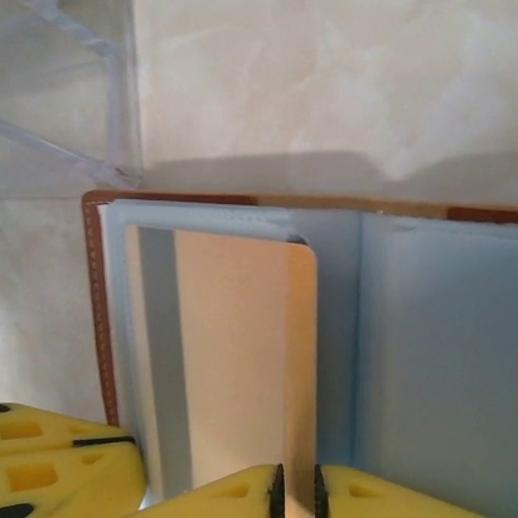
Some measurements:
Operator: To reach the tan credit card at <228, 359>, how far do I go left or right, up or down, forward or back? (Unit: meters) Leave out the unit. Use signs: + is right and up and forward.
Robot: [-0.014, 0.018, 0.016]
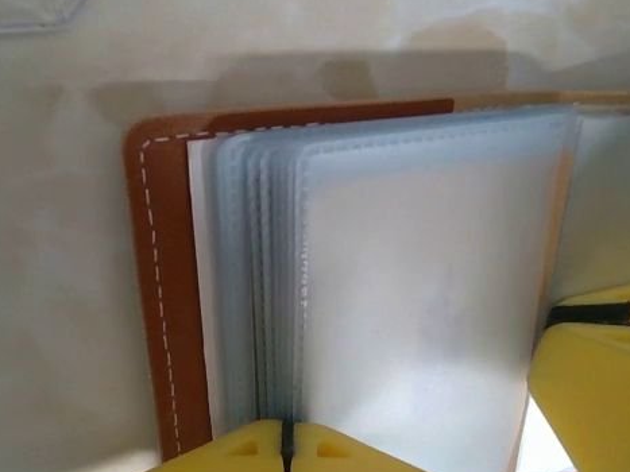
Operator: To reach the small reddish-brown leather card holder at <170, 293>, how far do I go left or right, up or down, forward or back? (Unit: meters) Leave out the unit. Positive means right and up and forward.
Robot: [-0.019, 0.029, 0.005]
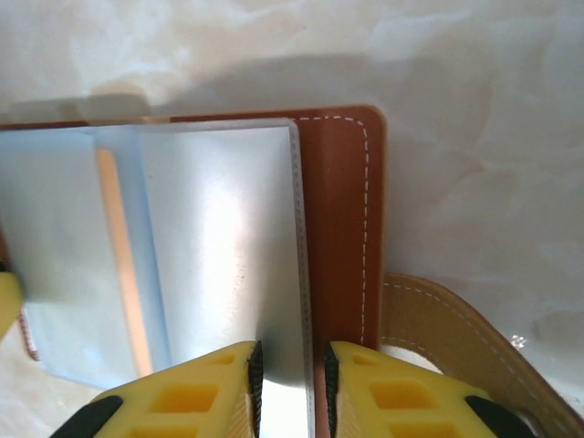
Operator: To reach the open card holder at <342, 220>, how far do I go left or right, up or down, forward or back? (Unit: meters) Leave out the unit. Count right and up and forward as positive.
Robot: [0.011, 0.036, 0.008]
